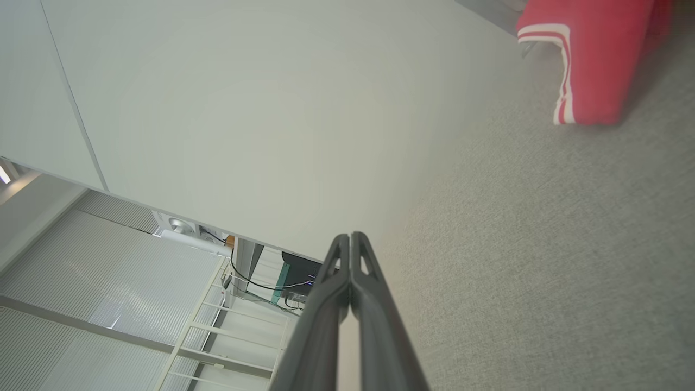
1. please estimate depth for point 407,264
Roughly 422 mm from the viewpoint.
2. Need depth of point 57,108 from the camera.
Roughly 660 mm from the viewpoint.
3. In this picture, how far from the camera is point 470,305?
Roughly 247 mm from the viewpoint.
4. quick check: point 271,146 or point 535,159 closer to cam?
Should be point 535,159.
